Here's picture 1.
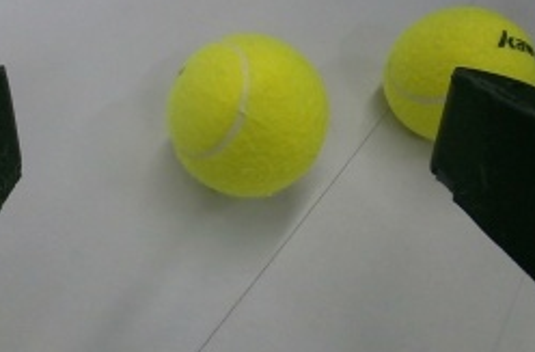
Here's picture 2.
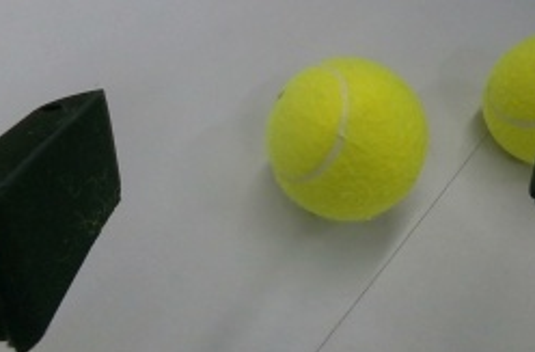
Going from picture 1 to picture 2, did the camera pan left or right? left
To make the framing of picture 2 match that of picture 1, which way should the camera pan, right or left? right
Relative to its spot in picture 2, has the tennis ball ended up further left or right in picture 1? left
